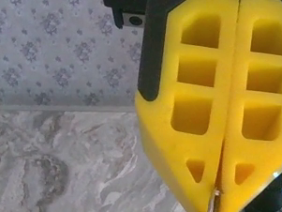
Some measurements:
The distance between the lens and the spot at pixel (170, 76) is 4.0 inches.
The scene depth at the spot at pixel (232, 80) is 3.9 inches.
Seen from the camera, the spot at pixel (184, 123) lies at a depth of 4.3 inches.
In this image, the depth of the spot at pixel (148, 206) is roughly 23.4 inches.
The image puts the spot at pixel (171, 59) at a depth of 4.0 inches.
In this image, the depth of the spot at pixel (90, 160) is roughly 27.3 inches.
